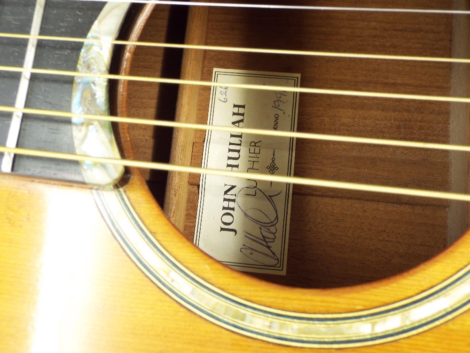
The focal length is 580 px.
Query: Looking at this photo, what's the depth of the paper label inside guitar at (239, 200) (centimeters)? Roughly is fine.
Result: 20 cm
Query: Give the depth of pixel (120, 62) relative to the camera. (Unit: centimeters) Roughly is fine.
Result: 17 cm
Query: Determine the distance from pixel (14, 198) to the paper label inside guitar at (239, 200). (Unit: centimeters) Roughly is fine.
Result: 8 cm
